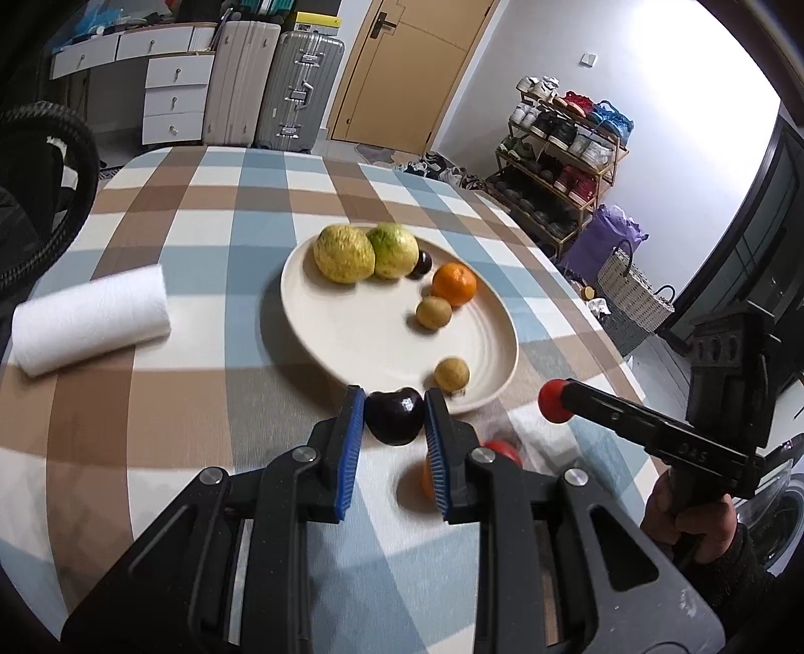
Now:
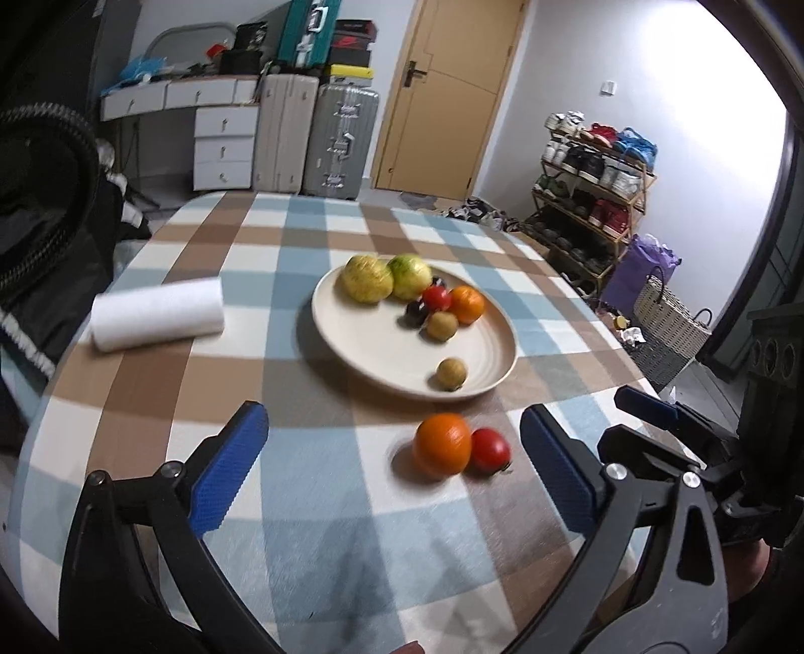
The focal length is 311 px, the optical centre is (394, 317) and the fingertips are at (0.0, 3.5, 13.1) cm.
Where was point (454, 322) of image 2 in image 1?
[448, 308]
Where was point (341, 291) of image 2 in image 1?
[313, 270]
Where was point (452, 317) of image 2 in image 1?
[446, 303]
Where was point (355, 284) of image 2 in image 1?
[330, 262]
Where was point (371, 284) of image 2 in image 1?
[352, 263]
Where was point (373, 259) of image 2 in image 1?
[352, 231]
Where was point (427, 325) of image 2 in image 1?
[418, 312]
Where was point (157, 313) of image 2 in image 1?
[88, 321]
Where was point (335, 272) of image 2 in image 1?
[304, 246]
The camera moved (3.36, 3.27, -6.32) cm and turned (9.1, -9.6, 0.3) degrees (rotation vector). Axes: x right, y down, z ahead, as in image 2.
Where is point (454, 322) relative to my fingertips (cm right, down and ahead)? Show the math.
Same point in image 1: (448, 308)
Lens distortion: small
Without the rotation = (448, 308) rotated by (-9.1, 9.6, -0.3) degrees = (505, 358)
Shift in x = 505 - 454 = 51 px
Pixels from centre = 505 - 394 = 111 px
Depth = (focal length * move right - pixels from centre * move ahead) / shift = (311 * 3.36 - 111 * (-6.32)) / 51 = (1044.96 - (-701.52)) / 51 = 1746.48 / 51 = 34.2 cm
Right of the camera = (x - centre x) * depth / focal length = (454 - 394) * 34.2 / 311 = 6.6 cm
Down from the camera = (y - centre y) * depth / focal length = (322 - 317) * 34.2 / 311 = 0.5 cm
Offset = (right, down, depth) - fingertips = (6.6, 0.5, 34.2) - (0.0, 3.5, 13.1) = (6.6, -3.0, 21.1) cm
Between the fingers? no
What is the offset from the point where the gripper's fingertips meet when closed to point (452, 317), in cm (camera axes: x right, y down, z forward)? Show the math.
Same point in image 1: (446, 303)
Lens distortion: small
Without the rotation = (446, 303) rotated by (-9.1, 9.6, -0.3) degrees = (502, 353)
Shift in x = 502 - 452 = 50 px
Pixels from centre = 502 - 394 = 108 px
Depth = (focal length * move right - pixels from centre * move ahead) / shift = (311 * 3.36 - 108 * (-6.32)) / 50 = (1044.96 - (-682.56)) / 50 = 1727.52 / 50 = 34.6 cm
Right of the camera: about 6.6 cm
Down from the camera: about 0.0 cm
Offset = (right, down, depth) - fingertips = (6.6, 0.0, 34.6) - (0.0, 3.5, 13.1) = (6.6, -3.5, 21.5) cm
Between the fingers? no
